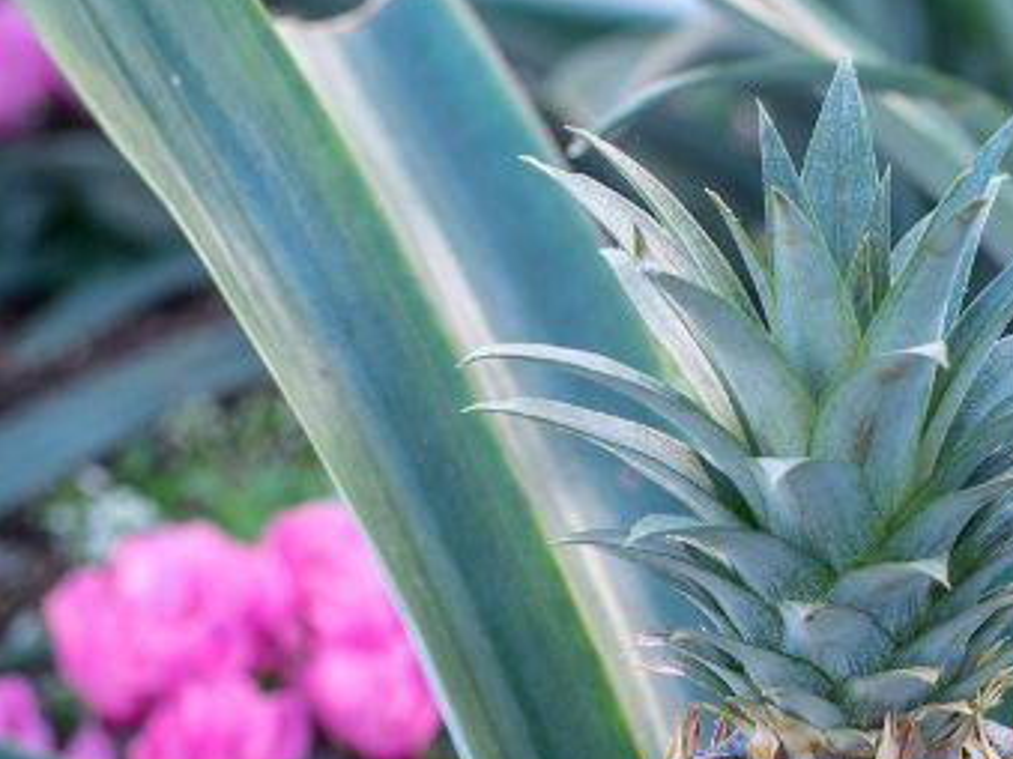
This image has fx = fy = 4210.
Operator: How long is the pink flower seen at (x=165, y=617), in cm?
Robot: roughly 7.4 centimetres
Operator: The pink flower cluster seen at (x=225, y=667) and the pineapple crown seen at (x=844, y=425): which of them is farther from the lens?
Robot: the pink flower cluster
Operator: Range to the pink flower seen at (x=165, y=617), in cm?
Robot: roughly 128.7 centimetres
